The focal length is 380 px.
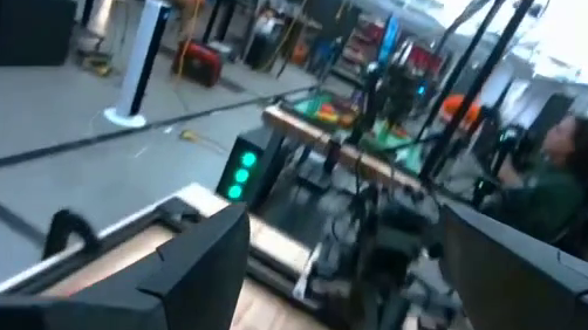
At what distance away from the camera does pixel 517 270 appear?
0.071 metres

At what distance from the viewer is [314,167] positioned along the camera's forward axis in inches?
114.86

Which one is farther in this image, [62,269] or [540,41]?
[540,41]

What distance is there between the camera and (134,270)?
68mm

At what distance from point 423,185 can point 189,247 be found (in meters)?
1.649

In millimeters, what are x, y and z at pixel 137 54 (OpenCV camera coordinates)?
(-1115, -792, 2752)

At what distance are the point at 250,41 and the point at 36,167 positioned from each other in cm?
348.8

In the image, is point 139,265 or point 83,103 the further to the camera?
point 83,103

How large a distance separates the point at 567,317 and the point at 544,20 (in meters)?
4.469

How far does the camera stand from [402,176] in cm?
160.6

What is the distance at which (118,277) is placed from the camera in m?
0.066

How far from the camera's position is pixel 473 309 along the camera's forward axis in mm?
88

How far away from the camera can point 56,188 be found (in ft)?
6.620

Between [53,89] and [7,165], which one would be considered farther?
[53,89]

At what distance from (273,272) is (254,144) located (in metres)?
1.581

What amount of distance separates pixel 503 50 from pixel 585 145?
0.649 meters

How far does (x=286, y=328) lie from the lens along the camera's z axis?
2.032 ft

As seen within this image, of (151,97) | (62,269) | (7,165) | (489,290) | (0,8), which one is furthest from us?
(151,97)

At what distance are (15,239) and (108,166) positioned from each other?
773 millimetres

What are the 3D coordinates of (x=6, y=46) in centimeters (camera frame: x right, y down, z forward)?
(-208.3, -86.3, 282.8)

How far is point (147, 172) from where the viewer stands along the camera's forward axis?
8.106ft

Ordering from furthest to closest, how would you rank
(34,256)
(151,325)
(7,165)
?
(7,165), (34,256), (151,325)

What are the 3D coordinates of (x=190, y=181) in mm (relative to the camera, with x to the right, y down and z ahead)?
(-685, 112, 2568)
